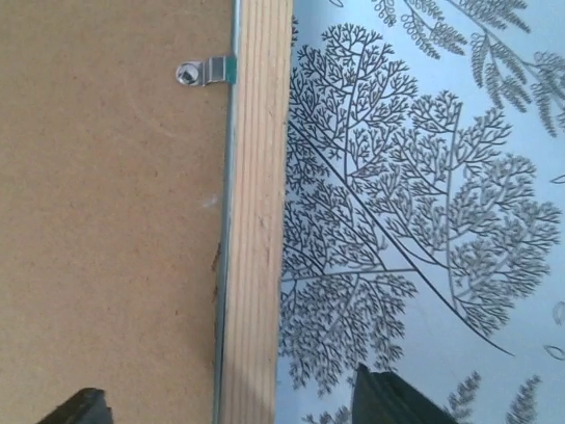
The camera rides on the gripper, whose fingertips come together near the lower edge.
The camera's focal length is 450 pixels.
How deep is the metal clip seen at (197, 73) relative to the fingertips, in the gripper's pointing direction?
79mm
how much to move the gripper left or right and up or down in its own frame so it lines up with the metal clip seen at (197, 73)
left: 11mm; up: 63mm
